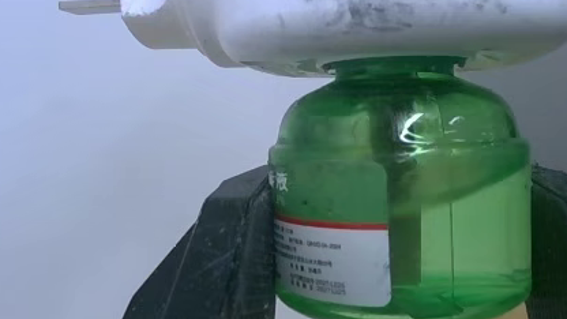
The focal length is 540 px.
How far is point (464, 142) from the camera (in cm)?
7.1
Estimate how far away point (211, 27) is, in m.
0.083
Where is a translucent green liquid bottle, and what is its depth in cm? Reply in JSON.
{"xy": [400, 161], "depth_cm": 7.1}
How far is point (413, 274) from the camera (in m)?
0.073
